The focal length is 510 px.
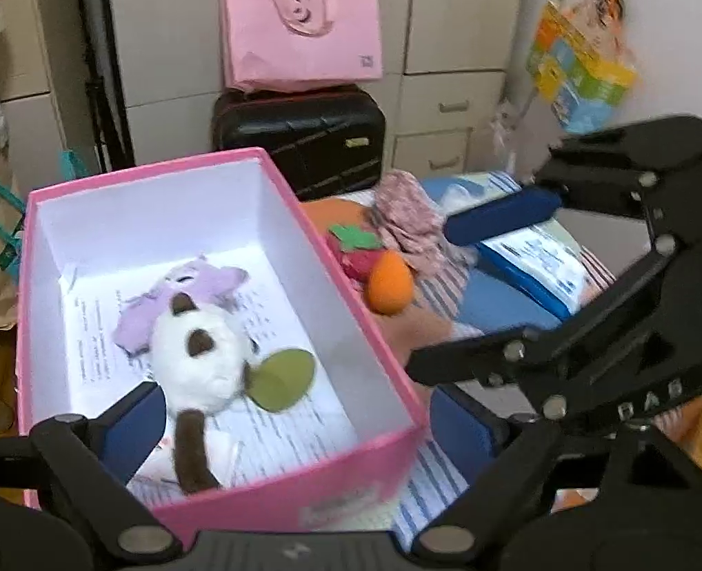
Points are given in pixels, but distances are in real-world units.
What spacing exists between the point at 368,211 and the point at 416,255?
122mm

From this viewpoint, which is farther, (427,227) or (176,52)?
(176,52)

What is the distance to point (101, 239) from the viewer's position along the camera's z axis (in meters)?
0.417

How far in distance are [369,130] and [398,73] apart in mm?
307

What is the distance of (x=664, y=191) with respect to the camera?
0.533ft

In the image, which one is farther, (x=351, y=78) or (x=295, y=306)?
(x=351, y=78)

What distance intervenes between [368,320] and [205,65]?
94.8cm

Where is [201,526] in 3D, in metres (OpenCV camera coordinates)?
(-0.073, 0.123, 0.232)

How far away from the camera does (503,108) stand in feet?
4.512

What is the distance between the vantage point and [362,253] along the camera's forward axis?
0.461m

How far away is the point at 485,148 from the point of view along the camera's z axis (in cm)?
143.9

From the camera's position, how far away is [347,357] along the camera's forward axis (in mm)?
343

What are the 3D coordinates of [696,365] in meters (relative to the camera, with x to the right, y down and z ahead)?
(0.094, 0.022, 0.115)

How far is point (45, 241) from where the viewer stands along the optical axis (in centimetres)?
38.2

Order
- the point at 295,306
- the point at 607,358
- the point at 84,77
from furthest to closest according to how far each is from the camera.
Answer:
the point at 84,77, the point at 295,306, the point at 607,358

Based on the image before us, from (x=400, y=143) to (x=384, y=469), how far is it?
1.247 metres

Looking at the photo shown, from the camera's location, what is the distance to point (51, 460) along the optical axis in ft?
0.236
